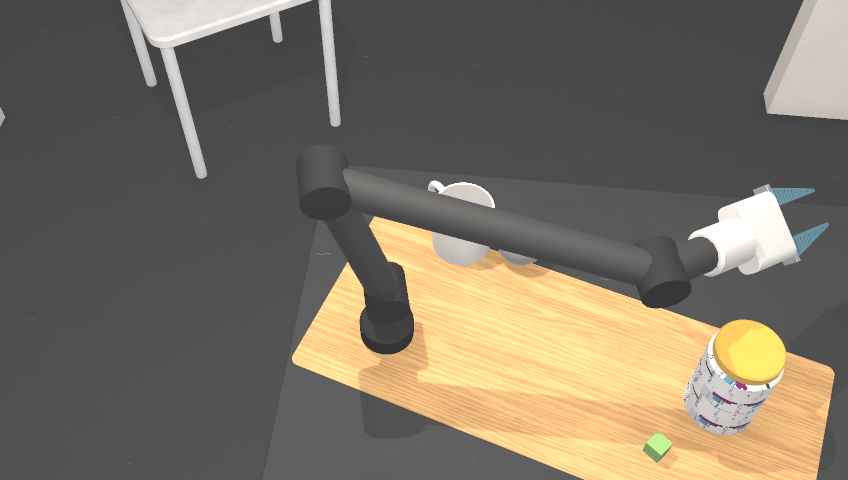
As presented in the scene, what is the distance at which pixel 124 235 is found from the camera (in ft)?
7.245

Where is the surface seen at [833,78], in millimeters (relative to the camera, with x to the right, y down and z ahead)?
(1063, -419, 2361)

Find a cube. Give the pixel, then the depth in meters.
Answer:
(657, 446), 1.073 meters

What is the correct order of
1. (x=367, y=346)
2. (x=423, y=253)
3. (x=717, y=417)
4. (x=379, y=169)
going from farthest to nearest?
(x=379, y=169) > (x=423, y=253) > (x=367, y=346) > (x=717, y=417)

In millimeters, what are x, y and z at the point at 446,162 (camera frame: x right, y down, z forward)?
(58, -201, 2364)

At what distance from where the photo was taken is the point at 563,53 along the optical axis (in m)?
2.620

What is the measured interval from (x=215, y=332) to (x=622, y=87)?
1.300 meters

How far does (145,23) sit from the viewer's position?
197.9 centimetres

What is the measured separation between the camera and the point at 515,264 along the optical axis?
1.232 metres

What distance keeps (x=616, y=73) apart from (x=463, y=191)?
1.471 m

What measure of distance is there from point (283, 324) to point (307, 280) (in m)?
0.857

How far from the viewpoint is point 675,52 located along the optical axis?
262.9cm

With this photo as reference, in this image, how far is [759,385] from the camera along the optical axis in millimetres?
1009

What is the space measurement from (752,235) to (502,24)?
181.3cm

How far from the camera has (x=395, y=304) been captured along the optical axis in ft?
3.546

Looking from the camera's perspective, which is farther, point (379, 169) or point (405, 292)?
point (379, 169)

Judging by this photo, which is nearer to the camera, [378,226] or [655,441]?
[655,441]

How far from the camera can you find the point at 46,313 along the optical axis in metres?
2.073
